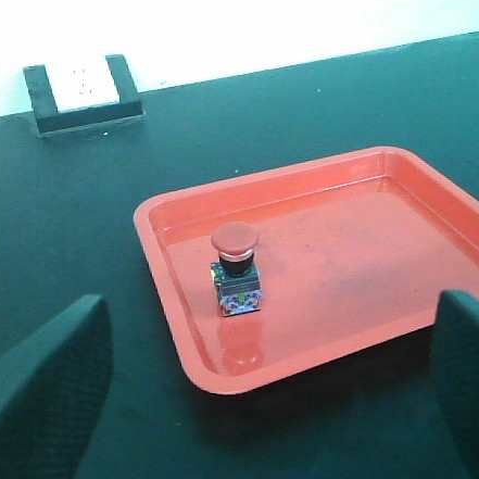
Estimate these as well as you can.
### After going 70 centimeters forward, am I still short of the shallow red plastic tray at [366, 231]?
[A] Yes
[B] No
B

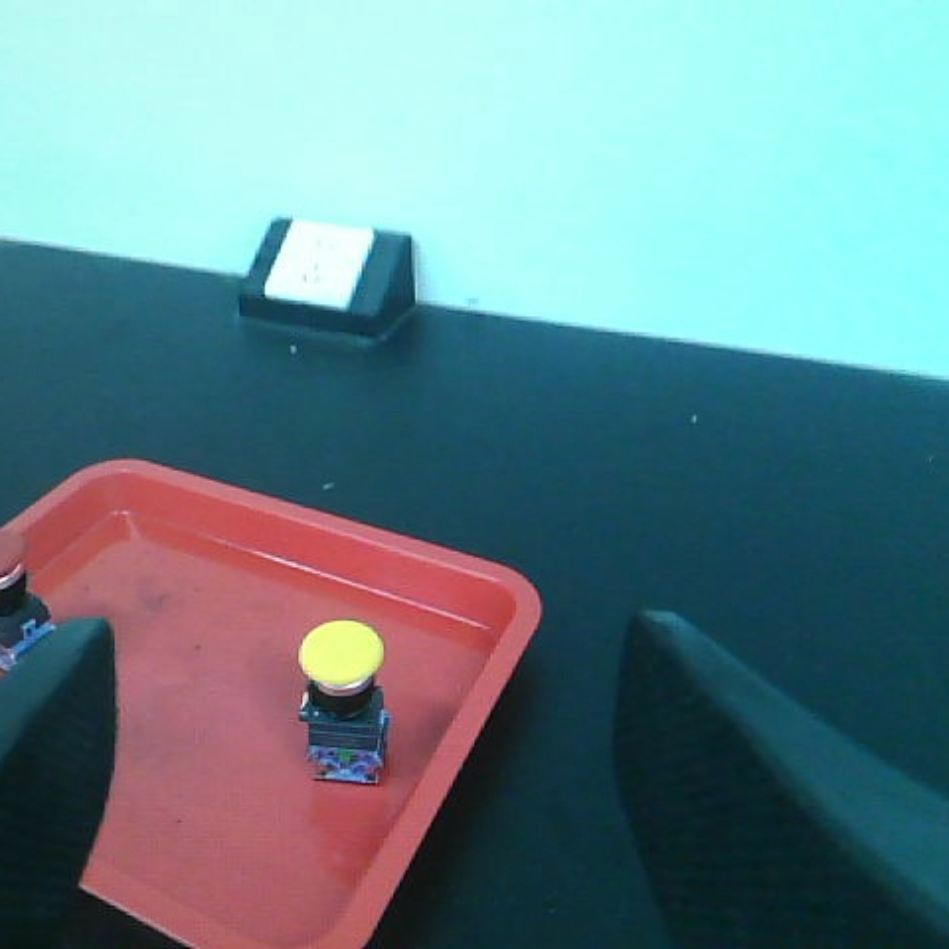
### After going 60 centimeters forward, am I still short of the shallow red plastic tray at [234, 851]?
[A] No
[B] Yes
A

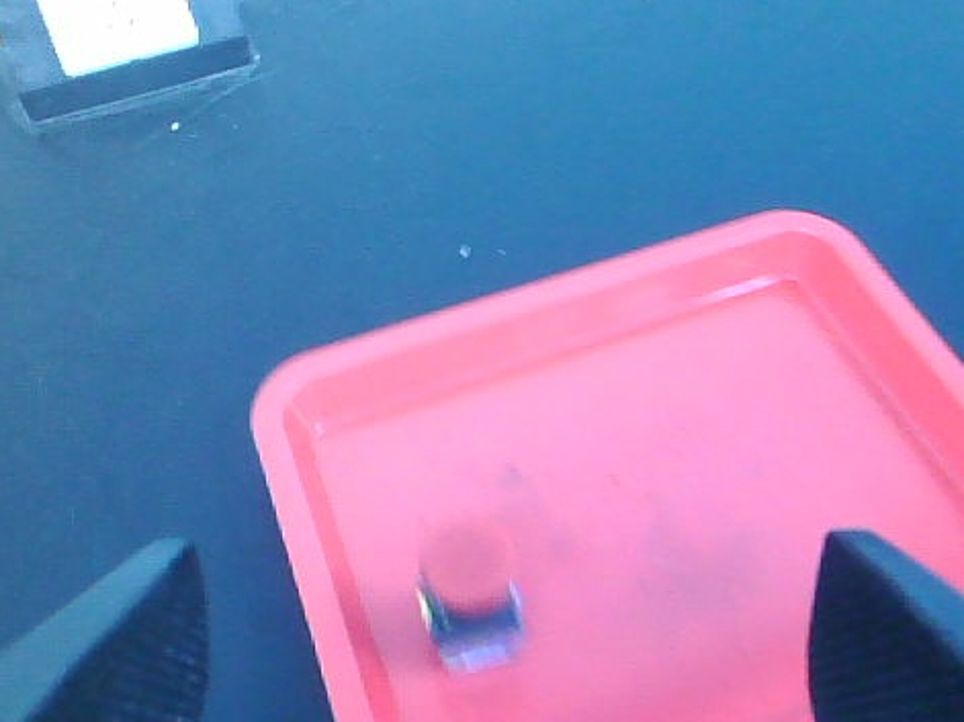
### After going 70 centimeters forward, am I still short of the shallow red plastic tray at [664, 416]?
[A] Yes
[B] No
B

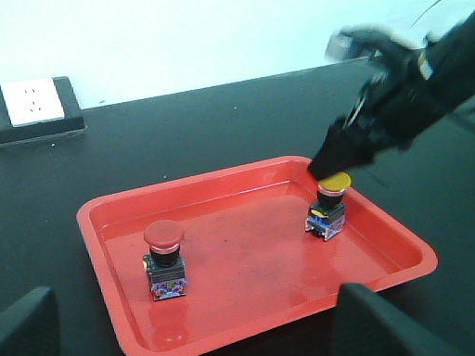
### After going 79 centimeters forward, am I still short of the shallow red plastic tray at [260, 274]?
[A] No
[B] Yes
A

